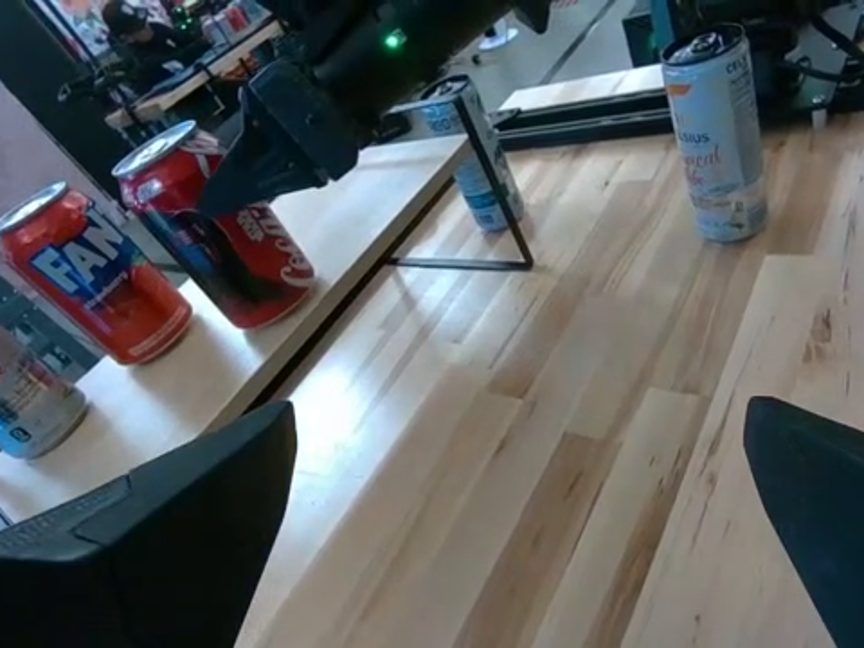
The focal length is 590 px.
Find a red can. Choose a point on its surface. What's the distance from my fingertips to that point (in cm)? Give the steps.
Where the fingertips would meet: at (520, 430), depth ~ 11.0 cm
Red can: at (69, 251), depth ~ 35.8 cm
Ahead = object depth - fingertip depth = 35.8 - 11.0 = 24.8 cm
Right of the fingertips ~ -25.6 cm
Down from the fingertips ~ -6.7 cm
Distance = sqrt(ahead**2 + right**2 + down**2) = sqrt(24.8**2 + (-25.6)**2 + (-6.7)**2) = 36.3 cm
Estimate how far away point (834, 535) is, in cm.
8.3
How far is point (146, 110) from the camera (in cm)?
307.5
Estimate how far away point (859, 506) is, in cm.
7.8
